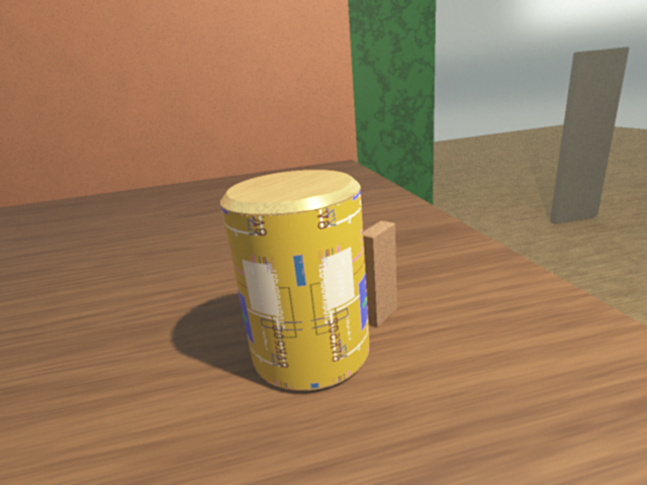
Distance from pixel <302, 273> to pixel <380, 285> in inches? 3
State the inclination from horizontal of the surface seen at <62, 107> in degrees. 90
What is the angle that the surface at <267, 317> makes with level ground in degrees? 90
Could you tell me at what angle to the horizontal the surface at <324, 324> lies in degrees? 90
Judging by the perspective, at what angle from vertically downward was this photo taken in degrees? 68
